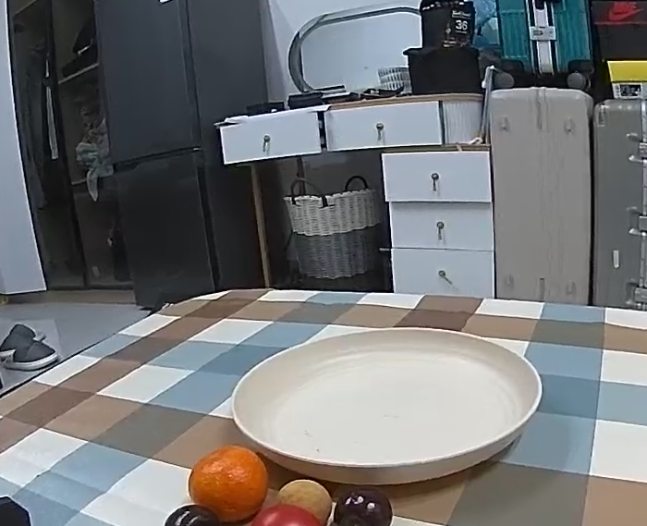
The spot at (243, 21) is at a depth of 2.48m.
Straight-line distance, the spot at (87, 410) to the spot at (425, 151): 1.62m.
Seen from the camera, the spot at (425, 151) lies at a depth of 1.87m.
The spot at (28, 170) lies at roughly 2.79m from the camera.
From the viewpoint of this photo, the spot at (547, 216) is 1.72m away.
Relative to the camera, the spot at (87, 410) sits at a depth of 0.42m.
